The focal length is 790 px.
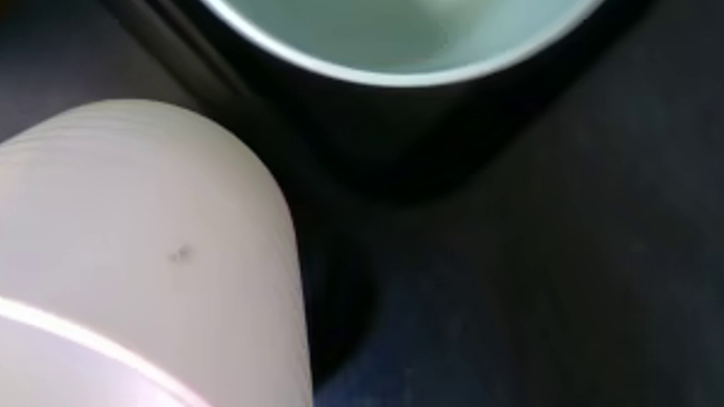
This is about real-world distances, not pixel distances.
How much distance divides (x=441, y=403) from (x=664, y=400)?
59 mm

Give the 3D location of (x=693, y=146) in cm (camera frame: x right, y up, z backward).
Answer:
(8.2, 1.4, -20.3)

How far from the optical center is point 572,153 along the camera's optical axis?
20.1cm

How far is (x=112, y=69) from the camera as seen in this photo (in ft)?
0.616

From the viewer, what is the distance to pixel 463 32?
0.181 metres

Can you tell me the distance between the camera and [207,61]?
190mm

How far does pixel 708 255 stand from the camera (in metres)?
0.208

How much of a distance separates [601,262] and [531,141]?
3.7 centimetres

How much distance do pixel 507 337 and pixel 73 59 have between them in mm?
129

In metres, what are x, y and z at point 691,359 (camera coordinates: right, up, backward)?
(0.086, -0.041, -0.212)

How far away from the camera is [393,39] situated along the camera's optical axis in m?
0.190

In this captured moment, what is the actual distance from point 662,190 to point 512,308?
48mm

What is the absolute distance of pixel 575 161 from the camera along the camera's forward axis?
0.201 m

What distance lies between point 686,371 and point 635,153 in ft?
0.197

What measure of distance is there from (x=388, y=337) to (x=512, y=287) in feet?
0.112

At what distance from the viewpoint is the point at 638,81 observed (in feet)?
0.656

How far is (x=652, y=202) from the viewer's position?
0.205m

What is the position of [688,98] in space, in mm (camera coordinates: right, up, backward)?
(80, 26, -201)
